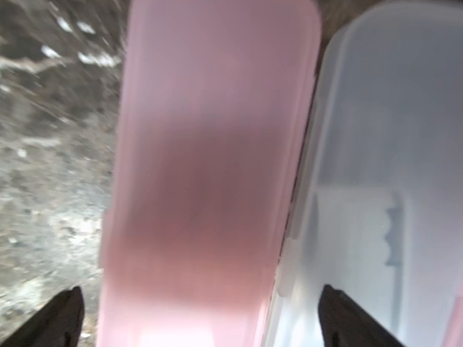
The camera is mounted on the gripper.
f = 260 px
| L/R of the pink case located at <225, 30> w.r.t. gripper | right |
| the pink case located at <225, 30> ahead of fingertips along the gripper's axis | 6 cm |
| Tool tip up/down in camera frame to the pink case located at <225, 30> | up |
